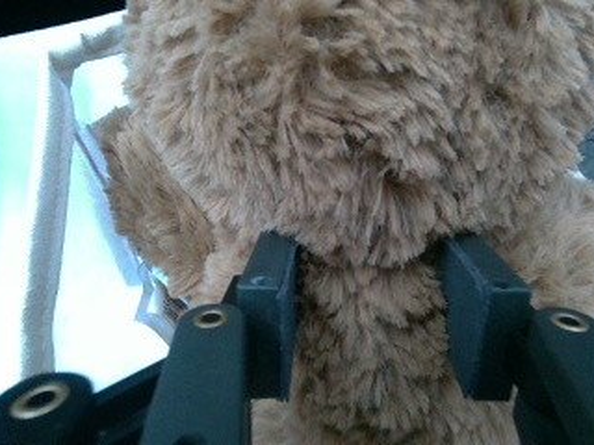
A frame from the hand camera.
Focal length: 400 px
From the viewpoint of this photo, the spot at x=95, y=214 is 33.5 cm away.
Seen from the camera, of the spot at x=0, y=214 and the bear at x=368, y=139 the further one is the spot at x=0, y=214.
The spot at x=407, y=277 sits 8.9 cm from the camera.
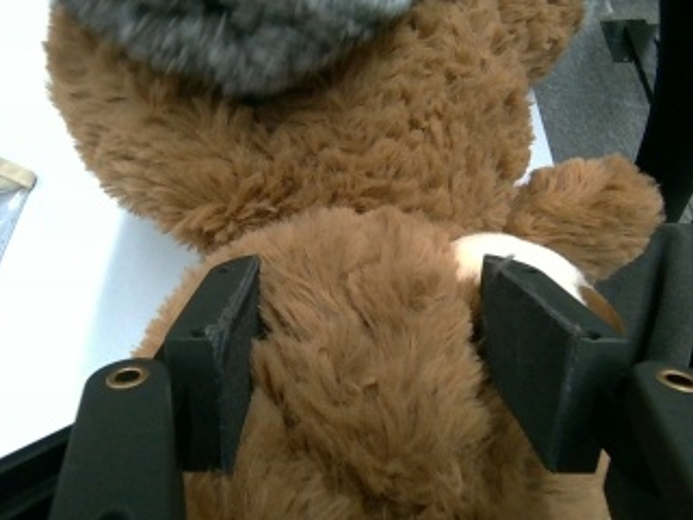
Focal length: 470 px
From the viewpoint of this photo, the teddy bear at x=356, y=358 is 8.8 cm away.
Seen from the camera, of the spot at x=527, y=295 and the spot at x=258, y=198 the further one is the spot at x=258, y=198.
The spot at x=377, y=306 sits 9.2 cm from the camera.
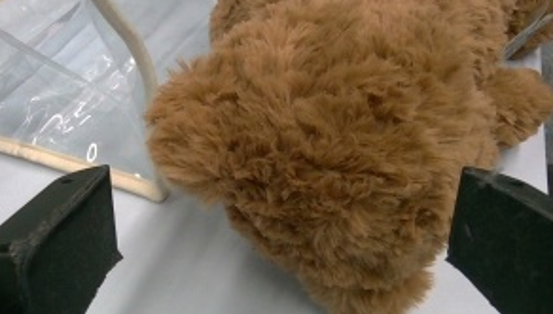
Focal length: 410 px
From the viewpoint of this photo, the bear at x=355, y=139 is 14.1 cm away.
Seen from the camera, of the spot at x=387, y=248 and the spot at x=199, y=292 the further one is the spot at x=199, y=292.
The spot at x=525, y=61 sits 32.6 cm from the camera.
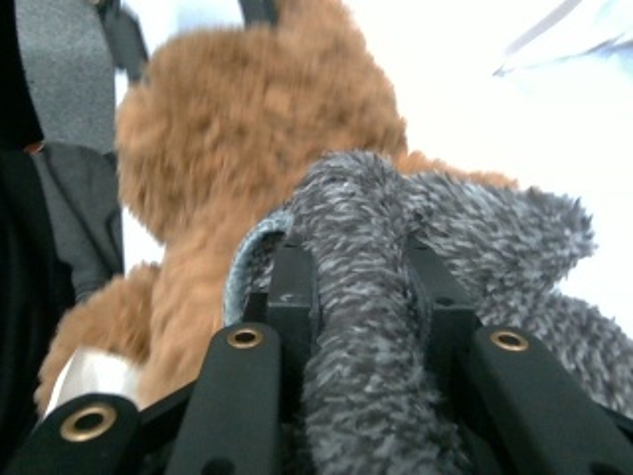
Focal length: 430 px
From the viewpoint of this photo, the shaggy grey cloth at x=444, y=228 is 12.4 cm away.
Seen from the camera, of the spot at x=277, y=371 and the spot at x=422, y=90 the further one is the spot at x=422, y=90.
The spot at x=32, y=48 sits 126.0 cm from the camera.
